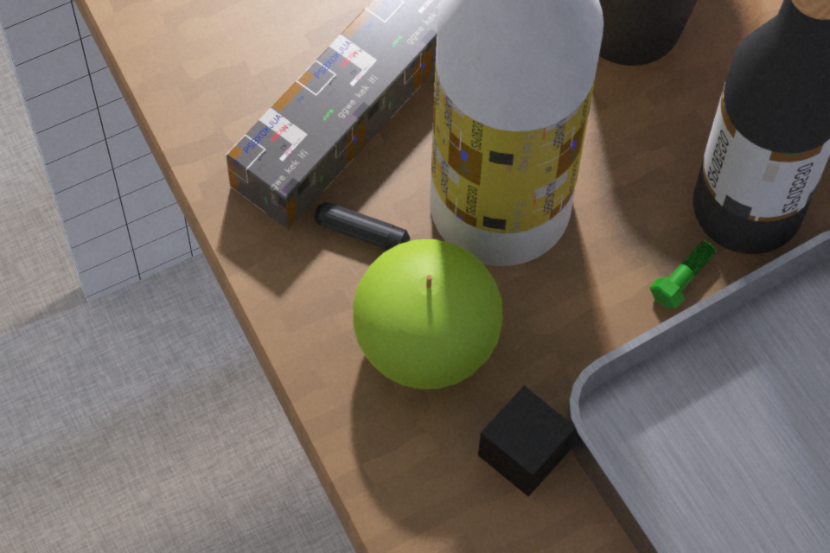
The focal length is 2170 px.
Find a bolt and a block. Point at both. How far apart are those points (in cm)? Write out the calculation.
Bolt: pixel (681, 276), depth ≈ 113.2 cm
Block: pixel (526, 441), depth ≈ 107.1 cm
Gap in the image plane ≈ 11.7 cm
Depth gap = 113.2 − 107.1 = 6.1 cm
Total distance = √(gap in the image plane² + depth gap²) = √(11.7² + 6.1²) = 13.2 cm
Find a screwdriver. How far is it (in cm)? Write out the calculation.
Position in the image: (360, 225)
Edges: (315, 211), (405, 242)
Apparent span = √((405 − 315)² + (242 − 211)²) = 95 px
Physical span ≈ 5.1 cm
Depth = focal length × physical span / apparent span = 2170 × 5.1 / 95 = 116.5 cm
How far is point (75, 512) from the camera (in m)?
2.069
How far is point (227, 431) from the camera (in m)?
2.105
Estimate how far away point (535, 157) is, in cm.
103.7
